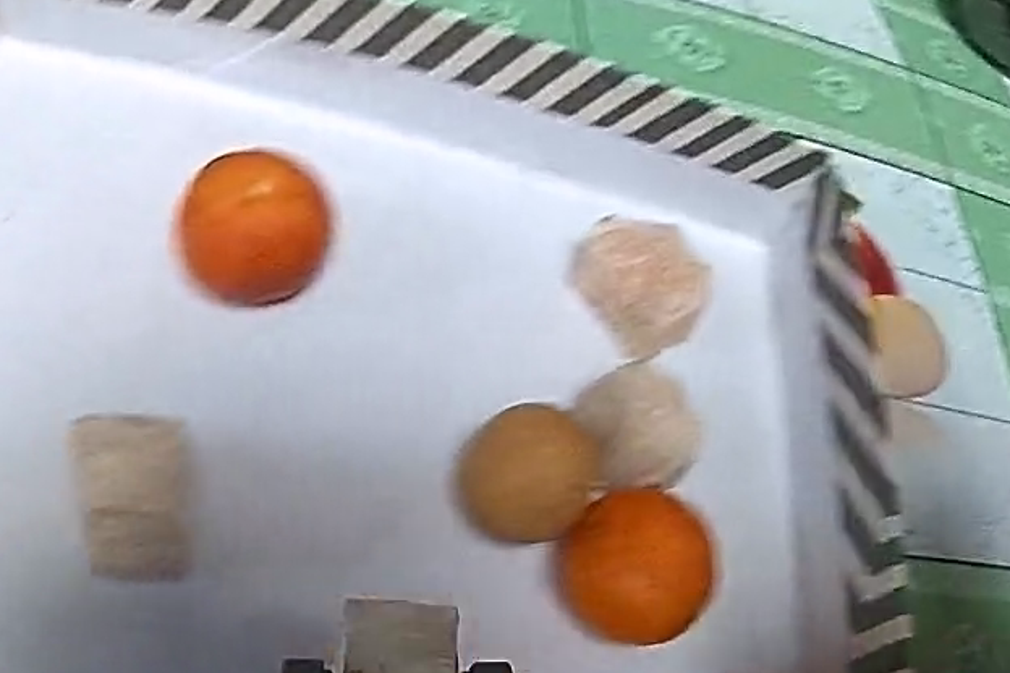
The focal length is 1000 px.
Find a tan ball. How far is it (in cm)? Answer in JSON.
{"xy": [523, 471], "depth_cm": 18.8}
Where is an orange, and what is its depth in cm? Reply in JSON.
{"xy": [640, 558], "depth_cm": 18.3}
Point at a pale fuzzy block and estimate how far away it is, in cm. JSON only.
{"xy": [127, 463], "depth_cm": 16.2}
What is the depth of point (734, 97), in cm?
29.5
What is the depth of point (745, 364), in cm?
24.1
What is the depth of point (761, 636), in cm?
20.5
